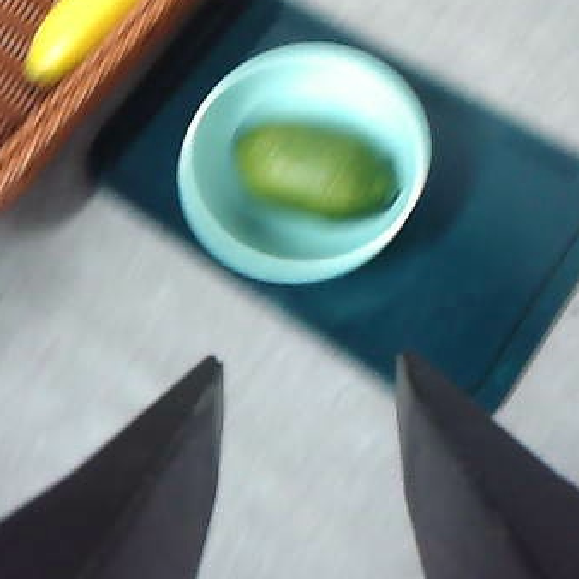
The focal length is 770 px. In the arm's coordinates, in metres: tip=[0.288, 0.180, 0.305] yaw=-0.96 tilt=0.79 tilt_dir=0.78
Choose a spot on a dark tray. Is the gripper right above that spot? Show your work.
Dark tray: pixel (511, 221)
Spot straight below the gripper: (400, 482)
Gap right in the image ≈ 0.065 m
Gap up in the image ≈ 0.129 m
Image right, in the arm's axes = (cos(yaw), sin(yaw)) = (cos(-0.96), sin(-0.96)) = (0.574, -0.819)
Image up, in the arm's axes = (-sin(yaw), cos(yaw)) = (0.819, 0.574)
Move = gap right * image right + gap up * image up = 0.065 * (0.574, -0.819) + 0.129 * (0.819, 0.574) = (0.143, 0.021) m
Target = tip + move = (0.288, 0.180) + (0.143, 0.021) = (0.431, 0.201) m
Distance to move = sqrt(0.143^2 + 0.021^2) = 0.145 m
Lined up (within 0.02 m)? 0.145 >= 0.02, so no
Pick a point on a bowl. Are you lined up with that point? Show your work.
Bowl: pixel (329, 84)
Spot straight below the gripper: (400, 482)
Gap right in the image ≈ -0.025 m
Gap up in the image ≈ 0.192 m
Image right, in the arm's axes = (cos(yaw), sin(yaw)) = (cos(-0.96), sin(-0.96)) = (0.574, -0.819)
Image up, in the arm's axes = (-sin(yaw), cos(yaw)) = (0.819, 0.574)
Move = gap right * image right + gap up * image up = -0.025 * (0.574, -0.819) + 0.192 * (0.819, 0.574) = (0.143, 0.131) m
Target = tip + move = (0.288, 0.180) + (0.143, 0.131) = (0.431, 0.311) m
Distance to move = sqrt(0.143^2 + 0.131^2) = 0.194 m
Lined up (within 0.02 m)? 0.194 >= 0.02, so no
